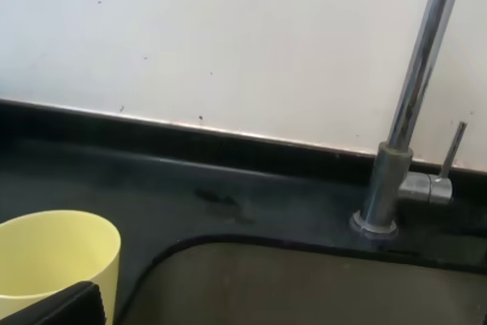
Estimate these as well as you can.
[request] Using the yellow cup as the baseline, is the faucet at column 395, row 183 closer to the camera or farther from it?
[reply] Farther
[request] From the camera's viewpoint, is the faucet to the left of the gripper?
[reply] No
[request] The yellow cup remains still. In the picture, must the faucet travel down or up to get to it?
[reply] Down
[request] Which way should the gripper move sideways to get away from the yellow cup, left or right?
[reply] Right
